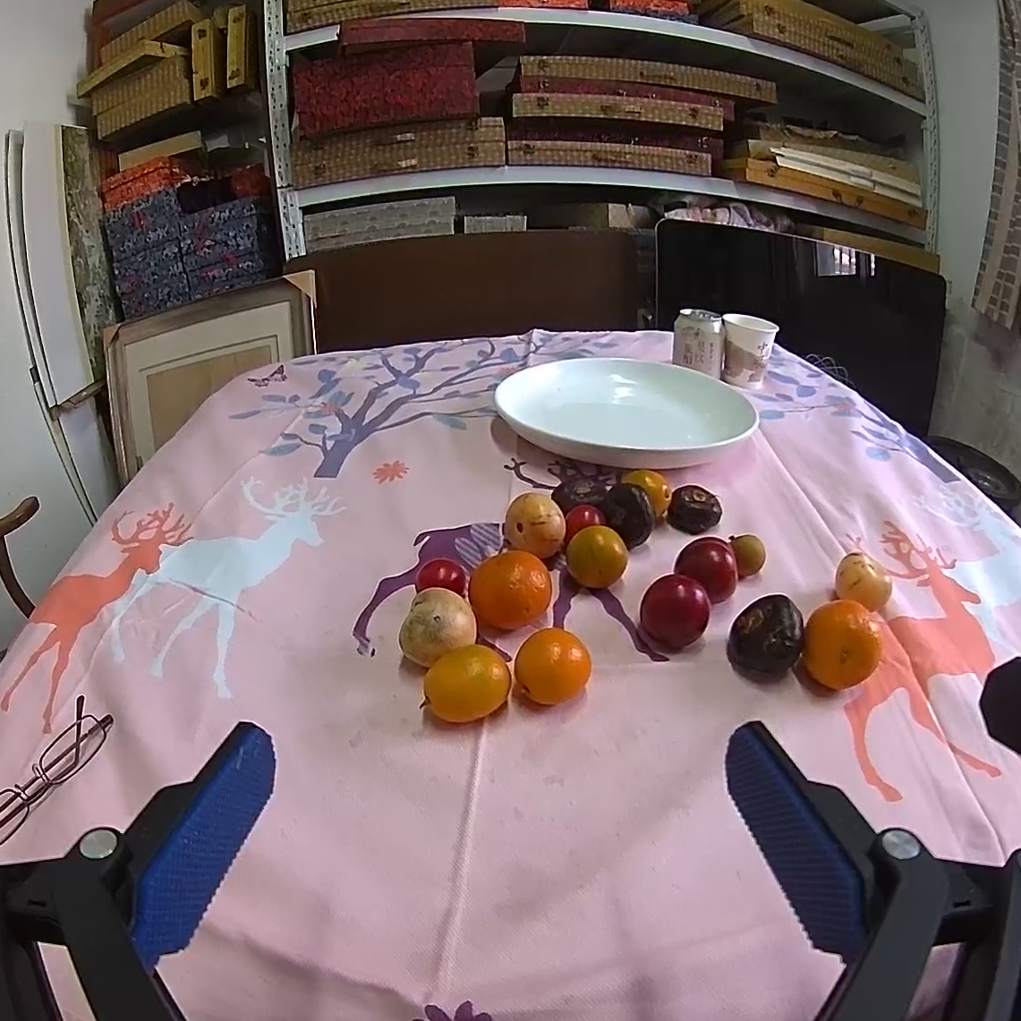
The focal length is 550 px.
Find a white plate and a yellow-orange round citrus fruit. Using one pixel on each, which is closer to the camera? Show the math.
White plate: pixel (613, 412), depth ~ 54.8 cm
Yellow-orange round citrus fruit: pixel (553, 662), depth ~ 25.4 cm
Compare the depths: 25.4 < 54.8
Answer: yellow-orange round citrus fruit
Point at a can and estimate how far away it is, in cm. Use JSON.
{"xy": [697, 346], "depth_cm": 59.6}
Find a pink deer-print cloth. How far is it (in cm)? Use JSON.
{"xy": [523, 924], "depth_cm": 17.5}
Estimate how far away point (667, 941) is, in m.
0.163
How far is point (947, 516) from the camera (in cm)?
37.5
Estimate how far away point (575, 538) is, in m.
0.330
